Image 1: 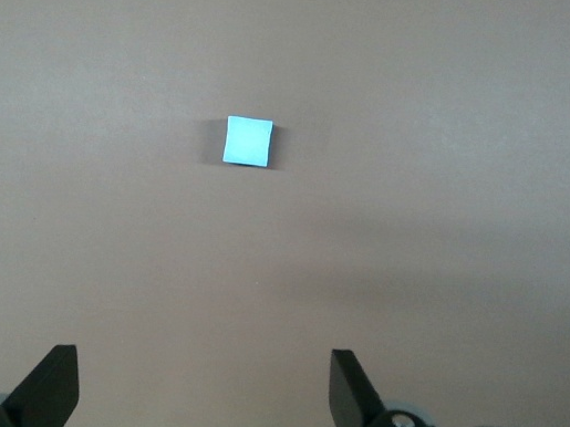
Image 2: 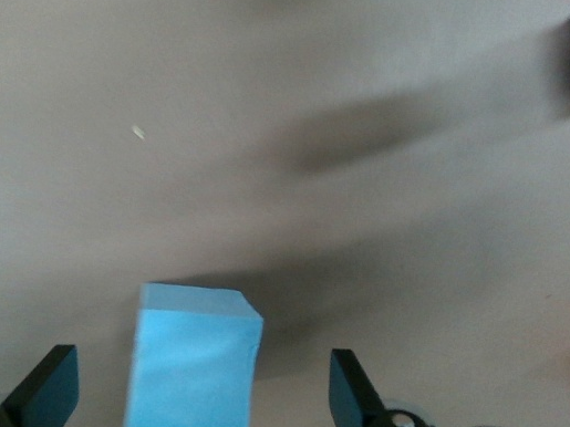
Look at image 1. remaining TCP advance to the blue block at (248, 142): 16.7 in
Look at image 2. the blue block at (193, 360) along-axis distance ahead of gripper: 0.8 in
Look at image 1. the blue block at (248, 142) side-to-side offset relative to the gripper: right 1.3 in
